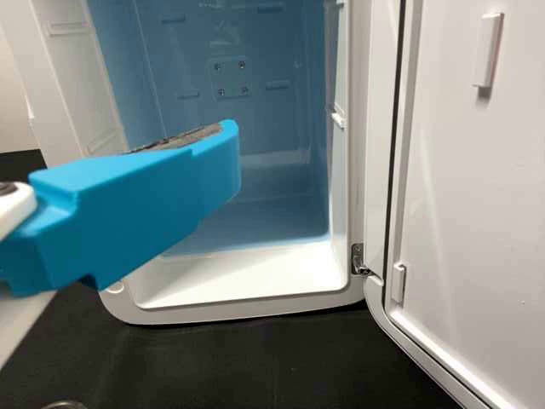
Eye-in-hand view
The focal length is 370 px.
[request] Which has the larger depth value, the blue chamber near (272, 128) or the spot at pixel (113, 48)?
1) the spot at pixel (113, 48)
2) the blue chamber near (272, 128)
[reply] 2) the blue chamber near (272, 128)
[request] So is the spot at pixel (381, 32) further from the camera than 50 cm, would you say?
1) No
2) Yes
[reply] 1) No
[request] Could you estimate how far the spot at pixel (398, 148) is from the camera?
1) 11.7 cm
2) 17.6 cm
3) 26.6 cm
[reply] 3) 26.6 cm
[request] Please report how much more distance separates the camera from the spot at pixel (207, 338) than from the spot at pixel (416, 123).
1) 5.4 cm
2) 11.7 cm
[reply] 2) 11.7 cm
